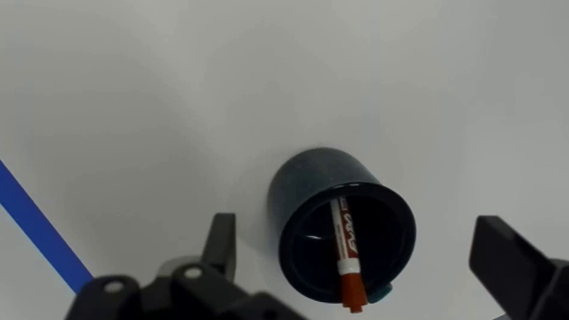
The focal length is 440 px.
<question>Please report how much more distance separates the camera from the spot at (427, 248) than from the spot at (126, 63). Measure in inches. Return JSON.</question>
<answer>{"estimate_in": 4.3}</answer>
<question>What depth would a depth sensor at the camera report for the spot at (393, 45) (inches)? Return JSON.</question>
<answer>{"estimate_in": 14.2}</answer>
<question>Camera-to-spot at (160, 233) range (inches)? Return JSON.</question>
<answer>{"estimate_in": 15.3}</answer>
